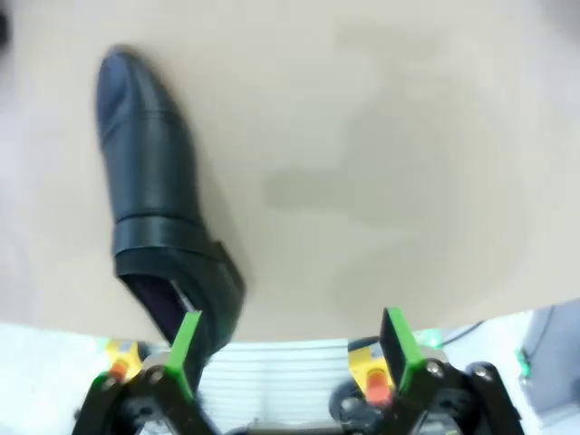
**Give the 3D distance separating the spot at pixel [61, 120] and the spot at pixel [22, 159].
1: 93 mm
2: 153 mm**
1: 93 mm

**Find the real distance, not the image one, between the spot at pixel [392, 217] and the spot at pixel [223, 146].
1: 89 mm
2: 50 mm
3: 159 mm
4: 284 mm**
3: 159 mm

**camera to the spot at pixel [292, 100] distance pls
1: 127 mm
2: 246 mm
3: 65 mm
4: 34 mm**
2: 246 mm

**is the camera less than 200 mm away from the spot at pixel [417, 285]
1: Yes
2: No**
2: No

**Please give distance of the spot at pixel [402, 415] from the spot at pixel [292, 100].
1: 135 mm
2: 390 mm
3: 80 mm
4: 230 mm**
4: 230 mm

**How far is the spot at pixel [223, 146] from me, looking through this camera?
1: 174 mm
2: 417 mm
3: 269 mm**
3: 269 mm

**From this vantage point, how far off is the spot at pixel [392, 217]?
1: 397 mm
2: 281 mm**
2: 281 mm

